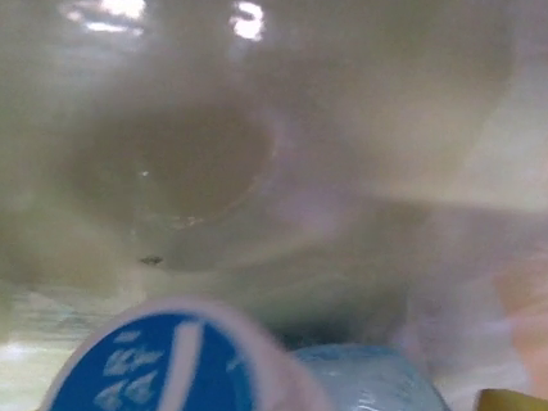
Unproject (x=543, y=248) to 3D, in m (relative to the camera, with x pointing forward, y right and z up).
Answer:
(0.090, 0.049, -0.008)

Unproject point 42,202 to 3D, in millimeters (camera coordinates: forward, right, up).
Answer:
(62, -28, 0)

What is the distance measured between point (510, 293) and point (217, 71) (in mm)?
84

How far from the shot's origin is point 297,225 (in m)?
0.07

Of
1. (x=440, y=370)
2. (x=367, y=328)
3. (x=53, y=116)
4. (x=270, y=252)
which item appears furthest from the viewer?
(x=440, y=370)

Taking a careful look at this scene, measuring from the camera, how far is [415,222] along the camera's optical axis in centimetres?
7.7

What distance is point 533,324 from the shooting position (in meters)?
0.12

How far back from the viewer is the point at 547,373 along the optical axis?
162 mm

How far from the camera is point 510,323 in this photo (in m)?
0.12

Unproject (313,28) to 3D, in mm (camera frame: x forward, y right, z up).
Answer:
(48, 4, 17)

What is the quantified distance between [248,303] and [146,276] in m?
0.02

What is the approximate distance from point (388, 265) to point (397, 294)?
12 mm

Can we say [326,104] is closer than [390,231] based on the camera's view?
Yes

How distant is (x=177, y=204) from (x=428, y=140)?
33 mm

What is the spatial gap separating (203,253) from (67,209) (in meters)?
0.02

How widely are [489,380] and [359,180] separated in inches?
4.88

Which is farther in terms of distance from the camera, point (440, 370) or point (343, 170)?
point (440, 370)

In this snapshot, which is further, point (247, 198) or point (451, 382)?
point (451, 382)

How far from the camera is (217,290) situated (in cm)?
8.5

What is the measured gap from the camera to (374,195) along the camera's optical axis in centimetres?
7.0

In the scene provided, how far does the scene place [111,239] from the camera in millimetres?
70

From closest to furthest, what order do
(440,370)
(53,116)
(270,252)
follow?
1. (53,116)
2. (270,252)
3. (440,370)

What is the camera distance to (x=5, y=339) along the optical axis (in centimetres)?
8.8
